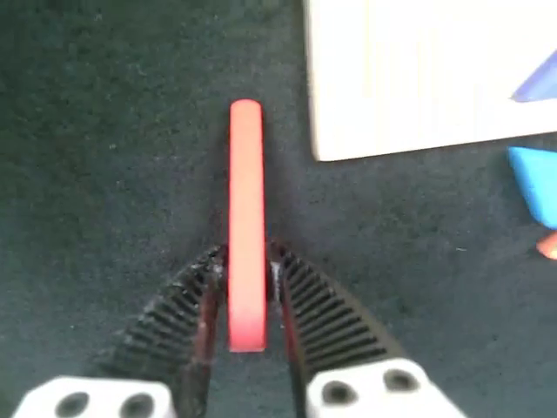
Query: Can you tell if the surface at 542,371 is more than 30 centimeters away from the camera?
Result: Nope
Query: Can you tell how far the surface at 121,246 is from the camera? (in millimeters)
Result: Somewhere near 139 millimeters.
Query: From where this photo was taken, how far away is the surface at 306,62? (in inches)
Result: That's 4.6 inches.
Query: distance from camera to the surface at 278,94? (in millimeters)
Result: I'd estimate 121 millimeters.
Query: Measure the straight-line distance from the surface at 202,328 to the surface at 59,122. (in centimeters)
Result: The distance is about 7.6 centimeters.
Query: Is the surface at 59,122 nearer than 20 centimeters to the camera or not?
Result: Yep
